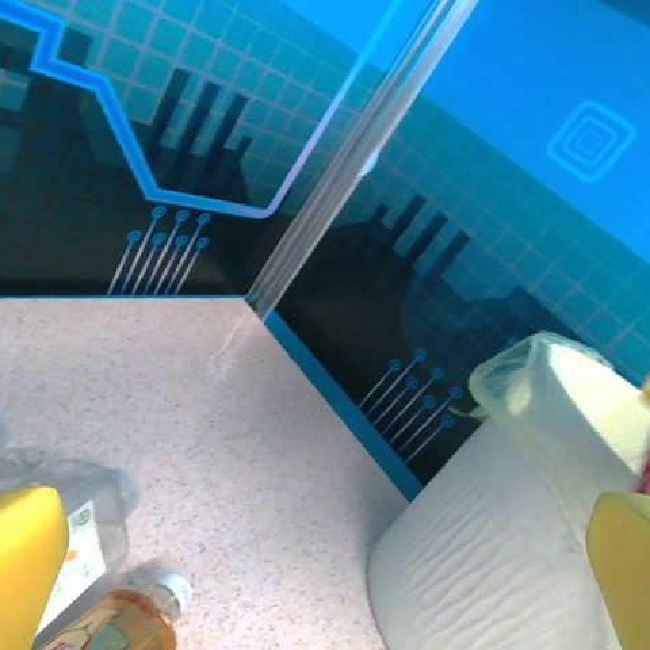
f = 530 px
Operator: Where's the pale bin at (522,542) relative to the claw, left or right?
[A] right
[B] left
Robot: A
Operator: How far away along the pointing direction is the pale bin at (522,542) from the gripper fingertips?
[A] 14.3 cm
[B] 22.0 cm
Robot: B
